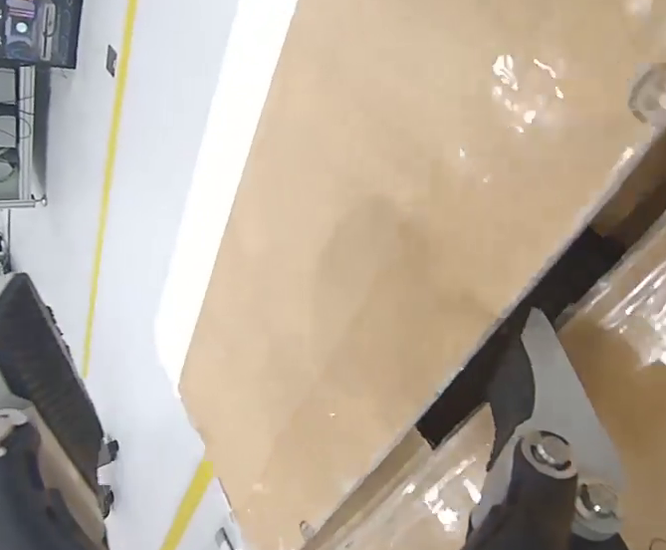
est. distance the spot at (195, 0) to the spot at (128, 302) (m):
1.40
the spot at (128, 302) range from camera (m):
2.28
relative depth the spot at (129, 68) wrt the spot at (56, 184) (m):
-0.99
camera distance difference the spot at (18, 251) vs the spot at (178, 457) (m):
1.96
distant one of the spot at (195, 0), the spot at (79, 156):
spot at (79, 156)
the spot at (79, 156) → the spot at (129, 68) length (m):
0.84
